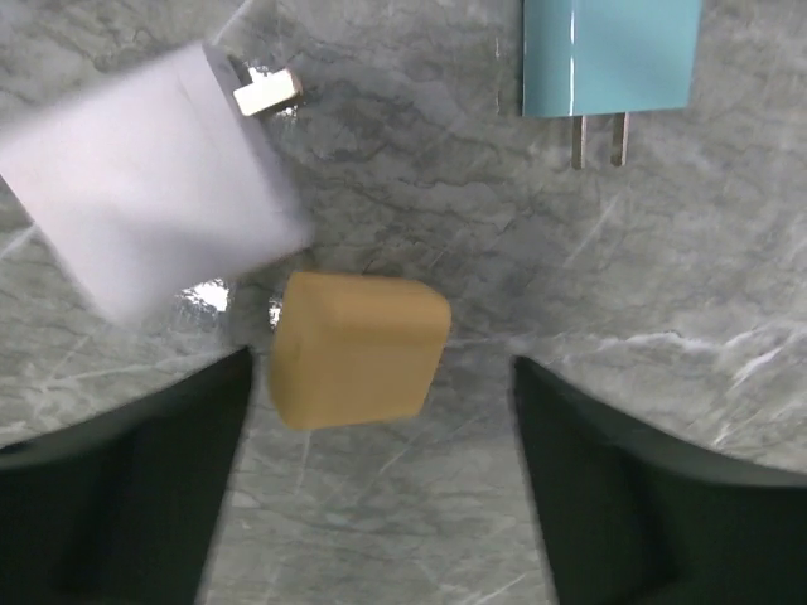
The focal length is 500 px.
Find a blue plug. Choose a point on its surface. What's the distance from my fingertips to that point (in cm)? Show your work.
Where the fingertips would meet: at (382, 364), depth ≈ 14.9 cm
Blue plug: at (618, 57), depth ≈ 12.3 cm
Ahead = object depth − fingertip depth = 12.3 − 14.9 = -2.6 cm
Right of the fingertips ≈ 6.0 cm
Down from the fingertips ≈ -8.0 cm
Total distance = √(ahead² + right² + down²) = √((-2.6)² + 6.0² + (-8.0)²) = 10.3 cm
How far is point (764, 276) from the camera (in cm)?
18.2
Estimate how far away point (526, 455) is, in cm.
13.6
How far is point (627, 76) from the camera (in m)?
0.12
